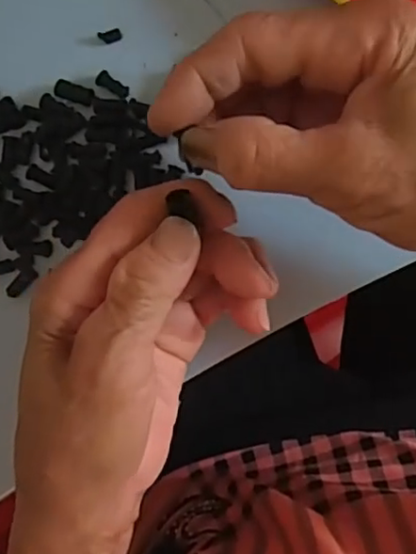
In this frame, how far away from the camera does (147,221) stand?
0.209 m

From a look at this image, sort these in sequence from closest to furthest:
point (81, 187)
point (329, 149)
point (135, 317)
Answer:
point (329, 149) < point (135, 317) < point (81, 187)

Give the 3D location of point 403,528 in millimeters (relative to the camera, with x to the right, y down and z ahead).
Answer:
(100, 128, 319)

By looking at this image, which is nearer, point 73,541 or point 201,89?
point 201,89

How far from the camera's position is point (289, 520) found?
1.047 ft

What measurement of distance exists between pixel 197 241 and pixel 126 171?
0.298 ft

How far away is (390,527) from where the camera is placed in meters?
0.323

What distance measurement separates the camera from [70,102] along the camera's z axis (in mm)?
286

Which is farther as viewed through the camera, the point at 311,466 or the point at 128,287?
the point at 311,466

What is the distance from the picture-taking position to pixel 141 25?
285 mm

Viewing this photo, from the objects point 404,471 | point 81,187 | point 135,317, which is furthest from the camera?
point 404,471

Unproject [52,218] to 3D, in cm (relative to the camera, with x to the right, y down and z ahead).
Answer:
(-7.5, -2.8, 28.9)

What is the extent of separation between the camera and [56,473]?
0.654ft

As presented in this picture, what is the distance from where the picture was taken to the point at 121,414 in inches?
7.66

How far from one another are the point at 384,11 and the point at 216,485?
11.98 inches

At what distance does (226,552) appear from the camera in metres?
0.332

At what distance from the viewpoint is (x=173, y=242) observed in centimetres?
20.5

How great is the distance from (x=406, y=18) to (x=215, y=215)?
0.088m

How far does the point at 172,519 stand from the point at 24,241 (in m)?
0.212

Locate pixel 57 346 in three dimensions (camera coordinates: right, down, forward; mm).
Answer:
(-50, 23, 203)

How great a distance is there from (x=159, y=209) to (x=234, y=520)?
23.4cm

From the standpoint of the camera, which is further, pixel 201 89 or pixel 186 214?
pixel 186 214
